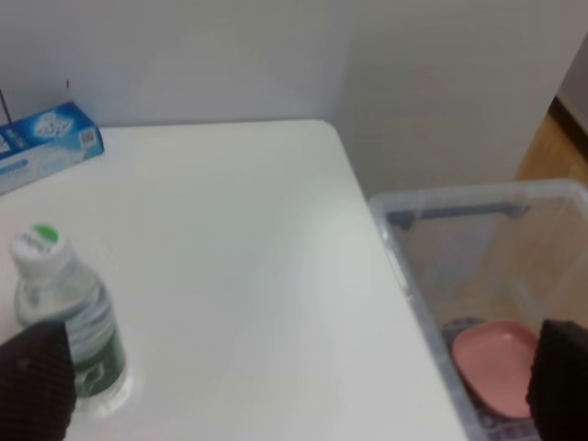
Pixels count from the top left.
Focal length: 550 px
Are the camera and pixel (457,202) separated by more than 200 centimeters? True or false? False.
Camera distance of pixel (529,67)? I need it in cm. 73.8 centimeters.
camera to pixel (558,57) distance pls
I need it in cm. 73.5 centimeters.
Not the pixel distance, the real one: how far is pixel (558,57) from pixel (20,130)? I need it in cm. 66.6 centimeters.
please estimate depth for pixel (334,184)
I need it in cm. 65.6 centimeters.
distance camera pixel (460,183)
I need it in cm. 90.2 centimeters.
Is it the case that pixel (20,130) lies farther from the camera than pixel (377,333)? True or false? True.
